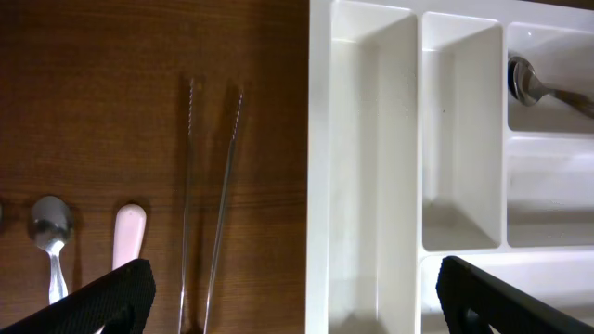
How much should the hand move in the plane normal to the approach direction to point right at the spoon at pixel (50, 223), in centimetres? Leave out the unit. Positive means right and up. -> [-19.0, -6.7]
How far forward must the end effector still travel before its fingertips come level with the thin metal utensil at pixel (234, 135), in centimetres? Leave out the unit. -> 17.6
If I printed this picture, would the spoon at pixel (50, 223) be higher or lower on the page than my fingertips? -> higher
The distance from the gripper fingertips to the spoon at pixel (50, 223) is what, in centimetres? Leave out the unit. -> 23.3
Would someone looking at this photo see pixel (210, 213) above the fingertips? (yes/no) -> yes
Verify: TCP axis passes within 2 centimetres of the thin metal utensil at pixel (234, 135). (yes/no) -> no
